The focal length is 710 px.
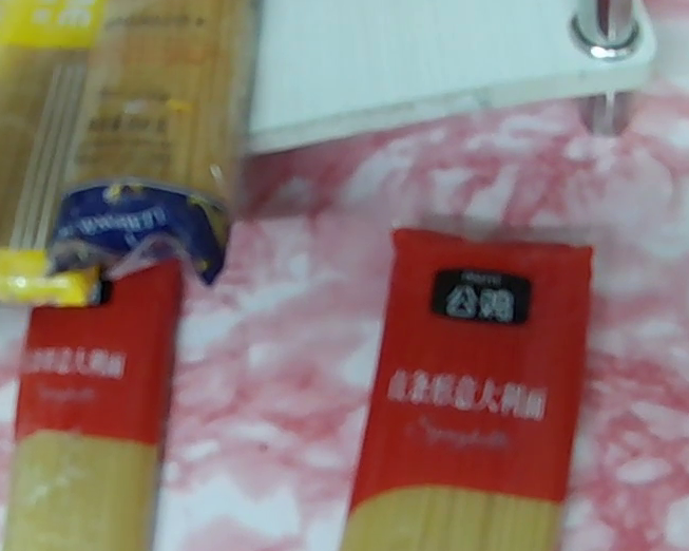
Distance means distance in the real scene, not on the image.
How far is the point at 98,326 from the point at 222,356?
61 millimetres

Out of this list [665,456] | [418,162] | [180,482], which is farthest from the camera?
[418,162]

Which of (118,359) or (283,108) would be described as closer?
(283,108)

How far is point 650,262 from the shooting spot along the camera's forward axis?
0.286 m

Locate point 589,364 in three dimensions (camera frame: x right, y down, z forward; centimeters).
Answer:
(10.4, 3.6, 28.0)

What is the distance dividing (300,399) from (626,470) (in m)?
0.148

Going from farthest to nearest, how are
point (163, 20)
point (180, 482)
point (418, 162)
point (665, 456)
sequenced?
point (418, 162) → point (180, 482) → point (163, 20) → point (665, 456)

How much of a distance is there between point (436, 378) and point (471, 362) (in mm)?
15

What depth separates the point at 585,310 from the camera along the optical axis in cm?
27.1

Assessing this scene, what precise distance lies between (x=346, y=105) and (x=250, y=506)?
17.7 cm

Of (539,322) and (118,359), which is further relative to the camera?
(118,359)

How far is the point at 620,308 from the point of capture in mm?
284

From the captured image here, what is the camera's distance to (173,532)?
30.6cm

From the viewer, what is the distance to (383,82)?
28.0 centimetres

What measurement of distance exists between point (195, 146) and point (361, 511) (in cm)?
15.2

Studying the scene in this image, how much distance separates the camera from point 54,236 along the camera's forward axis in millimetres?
261

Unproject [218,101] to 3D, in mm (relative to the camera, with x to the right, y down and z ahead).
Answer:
(-49, -70, 273)

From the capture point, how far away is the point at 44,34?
1.022 feet

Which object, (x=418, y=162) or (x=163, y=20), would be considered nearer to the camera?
(x=163, y=20)

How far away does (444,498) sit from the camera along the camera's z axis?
9.92 inches

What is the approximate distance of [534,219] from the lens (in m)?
0.310

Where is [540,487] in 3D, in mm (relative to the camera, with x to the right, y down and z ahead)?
(76, 77, 249)

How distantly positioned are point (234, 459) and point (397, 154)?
16.4 centimetres
